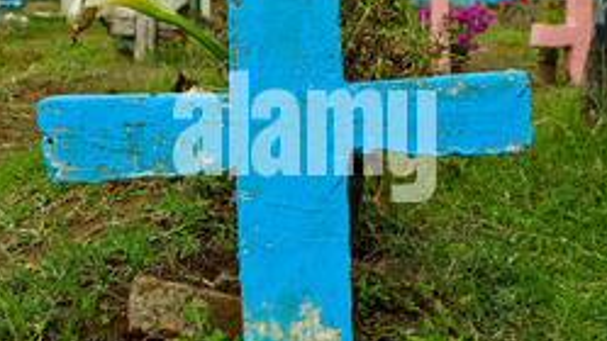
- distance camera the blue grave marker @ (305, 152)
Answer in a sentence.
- The blue grave marker @ (305, 152) sits about 1188 mm away.
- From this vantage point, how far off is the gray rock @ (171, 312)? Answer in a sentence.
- The depth is 1377 mm.
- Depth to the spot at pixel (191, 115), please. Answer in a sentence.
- It's roughly 1190 mm from the lens.
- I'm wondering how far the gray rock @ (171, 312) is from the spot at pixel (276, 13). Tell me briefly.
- About 565 mm, straight-line.
